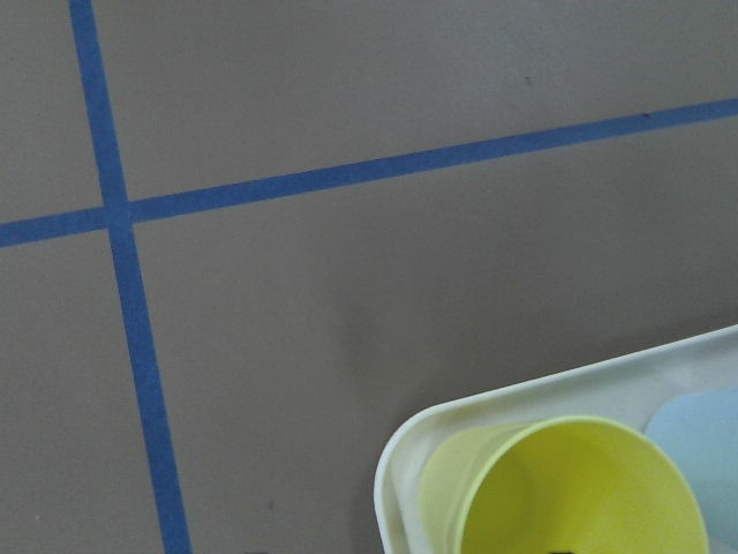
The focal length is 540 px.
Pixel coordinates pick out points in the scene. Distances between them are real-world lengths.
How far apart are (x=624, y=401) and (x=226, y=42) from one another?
249mm

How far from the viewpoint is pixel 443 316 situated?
0.244 metres

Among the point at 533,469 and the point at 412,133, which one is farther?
the point at 412,133

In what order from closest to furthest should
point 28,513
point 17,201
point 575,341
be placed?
point 28,513
point 17,201
point 575,341

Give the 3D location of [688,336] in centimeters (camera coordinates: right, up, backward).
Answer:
(15.6, -2.8, -26.2)

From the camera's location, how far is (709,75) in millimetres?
294

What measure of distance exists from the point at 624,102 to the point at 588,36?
0.133ft

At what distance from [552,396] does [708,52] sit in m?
0.215

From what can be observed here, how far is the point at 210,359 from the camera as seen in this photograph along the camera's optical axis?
22.4 centimetres

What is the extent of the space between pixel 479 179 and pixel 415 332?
0.081 m

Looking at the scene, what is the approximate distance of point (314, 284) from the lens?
0.777ft

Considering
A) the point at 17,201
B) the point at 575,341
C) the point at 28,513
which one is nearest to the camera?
the point at 28,513

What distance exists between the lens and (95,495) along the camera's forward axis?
207 mm

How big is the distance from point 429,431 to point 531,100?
0.171m

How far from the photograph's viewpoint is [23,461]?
0.674 feet

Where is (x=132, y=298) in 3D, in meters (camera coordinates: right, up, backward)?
(-0.099, -0.008, -0.223)

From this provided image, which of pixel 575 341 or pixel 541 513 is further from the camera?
pixel 575 341

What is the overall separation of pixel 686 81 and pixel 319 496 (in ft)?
0.934

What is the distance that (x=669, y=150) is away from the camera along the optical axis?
0.281m

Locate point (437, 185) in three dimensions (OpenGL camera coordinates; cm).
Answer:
(3.2, 4.5, -25.5)

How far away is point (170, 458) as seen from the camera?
214mm

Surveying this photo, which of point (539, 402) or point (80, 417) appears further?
point (539, 402)

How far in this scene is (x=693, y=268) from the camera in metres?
0.269
